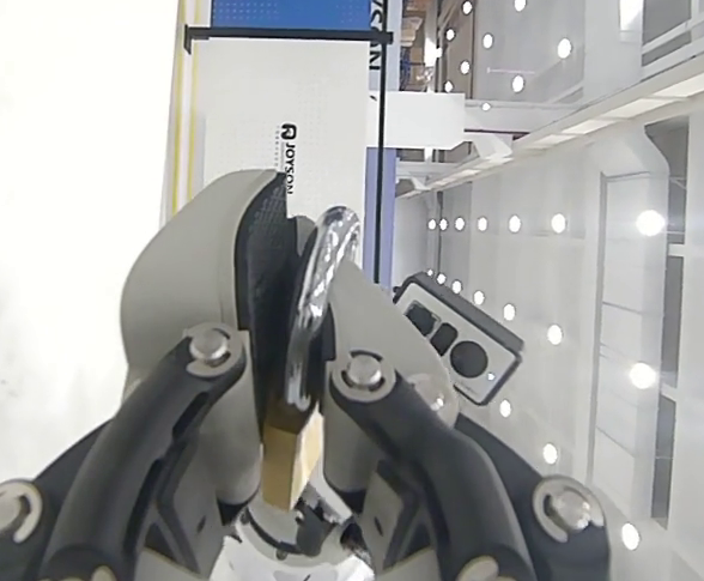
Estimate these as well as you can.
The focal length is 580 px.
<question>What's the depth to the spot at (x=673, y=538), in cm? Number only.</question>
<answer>501.2</answer>
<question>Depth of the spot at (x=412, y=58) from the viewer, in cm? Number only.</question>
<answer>637.5</answer>
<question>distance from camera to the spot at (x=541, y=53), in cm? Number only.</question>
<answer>602.5</answer>
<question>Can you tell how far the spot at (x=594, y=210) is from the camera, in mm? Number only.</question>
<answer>5739</answer>
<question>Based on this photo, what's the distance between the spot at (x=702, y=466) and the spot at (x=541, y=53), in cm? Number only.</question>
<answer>415.1</answer>
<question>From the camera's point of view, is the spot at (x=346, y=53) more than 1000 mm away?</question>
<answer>yes</answer>
